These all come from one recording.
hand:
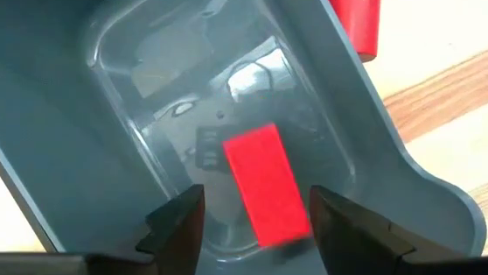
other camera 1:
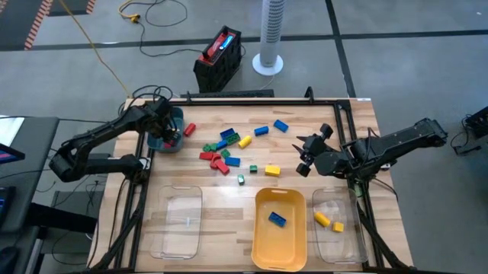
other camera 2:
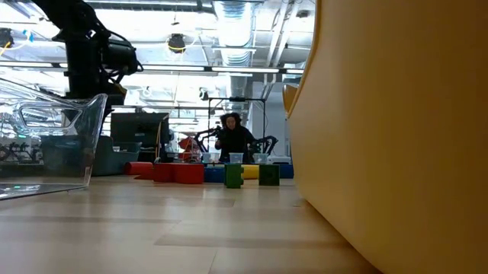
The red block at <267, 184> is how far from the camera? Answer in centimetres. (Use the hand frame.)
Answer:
From the lens, the red block at <267, 184> is about 14.8 cm away.
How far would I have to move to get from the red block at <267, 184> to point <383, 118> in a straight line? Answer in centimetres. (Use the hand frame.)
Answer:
The red block at <267, 184> and point <383, 118> are 6.3 cm apart.
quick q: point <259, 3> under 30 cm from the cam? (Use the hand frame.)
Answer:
yes
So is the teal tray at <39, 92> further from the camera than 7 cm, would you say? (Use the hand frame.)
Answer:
yes
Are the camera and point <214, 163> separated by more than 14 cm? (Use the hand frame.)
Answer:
yes
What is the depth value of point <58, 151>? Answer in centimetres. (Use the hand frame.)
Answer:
Looking through the camera, point <58, 151> is about 13.3 cm away.
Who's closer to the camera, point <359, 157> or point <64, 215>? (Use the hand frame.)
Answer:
Between point <359, 157> and point <64, 215>, the one more in the foreground is point <64, 215>.
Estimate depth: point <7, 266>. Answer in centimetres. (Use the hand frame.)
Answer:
The camera is separated from point <7, 266> by 3.3 cm.
